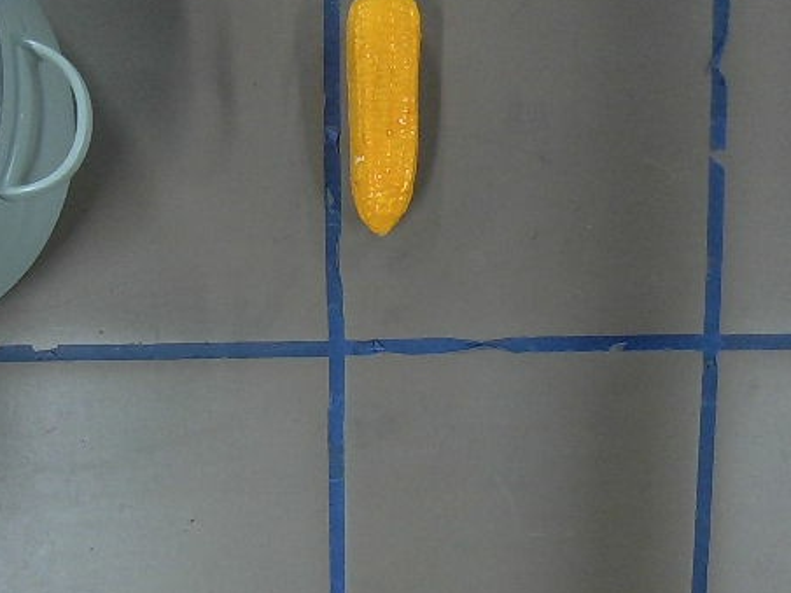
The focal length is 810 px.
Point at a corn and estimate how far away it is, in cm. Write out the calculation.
Pixel: (384, 21)
Endpoints: (349, 111), (417, 111)
Size in pixels = 417 − 349 = 68 px
True size ≈ 3.9 cm
Distance = focal length × true size / size in pixels = 810 × 3.9 / 68 = 46.5 cm
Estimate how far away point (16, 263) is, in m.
0.450
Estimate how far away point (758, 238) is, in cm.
50.7
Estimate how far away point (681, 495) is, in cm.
52.6
